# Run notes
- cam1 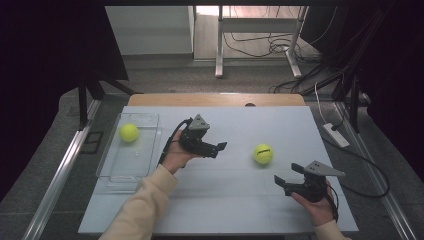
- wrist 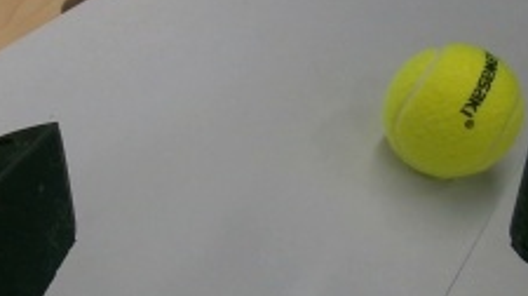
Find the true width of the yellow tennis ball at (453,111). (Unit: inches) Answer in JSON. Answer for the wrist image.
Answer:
{"value_in": 2.5}
